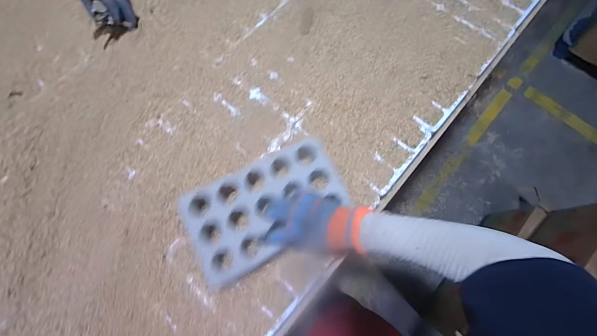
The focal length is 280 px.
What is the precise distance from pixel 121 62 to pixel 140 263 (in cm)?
47.0

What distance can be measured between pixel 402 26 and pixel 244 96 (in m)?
0.414

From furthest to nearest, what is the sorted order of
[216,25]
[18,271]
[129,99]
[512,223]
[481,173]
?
[481,173]
[512,223]
[216,25]
[129,99]
[18,271]

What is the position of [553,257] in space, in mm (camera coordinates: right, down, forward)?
(271, 95, 295)

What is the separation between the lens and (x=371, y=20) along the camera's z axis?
683mm

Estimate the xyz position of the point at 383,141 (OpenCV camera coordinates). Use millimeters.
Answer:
(184, -58, 599)

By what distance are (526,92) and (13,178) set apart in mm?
2173

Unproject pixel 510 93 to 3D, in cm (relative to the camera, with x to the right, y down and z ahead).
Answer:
(121.7, -42.5, 159.8)

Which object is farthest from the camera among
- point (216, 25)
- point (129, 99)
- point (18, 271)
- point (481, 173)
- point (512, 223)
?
point (481, 173)

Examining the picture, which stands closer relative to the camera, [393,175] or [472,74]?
[393,175]

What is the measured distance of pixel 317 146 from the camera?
21.15 inches

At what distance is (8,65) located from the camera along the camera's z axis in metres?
0.665

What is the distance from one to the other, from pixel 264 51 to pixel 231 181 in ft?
1.147

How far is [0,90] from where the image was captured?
64.3cm

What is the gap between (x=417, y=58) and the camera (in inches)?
25.17

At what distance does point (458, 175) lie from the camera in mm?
1424

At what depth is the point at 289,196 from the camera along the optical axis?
1.663 ft

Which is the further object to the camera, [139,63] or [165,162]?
[139,63]

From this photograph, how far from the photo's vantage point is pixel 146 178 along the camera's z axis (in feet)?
1.877

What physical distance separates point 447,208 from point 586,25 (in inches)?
47.96

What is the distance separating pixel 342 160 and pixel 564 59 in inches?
72.70

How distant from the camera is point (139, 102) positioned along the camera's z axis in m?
0.624

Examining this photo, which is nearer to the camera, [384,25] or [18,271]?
[18,271]
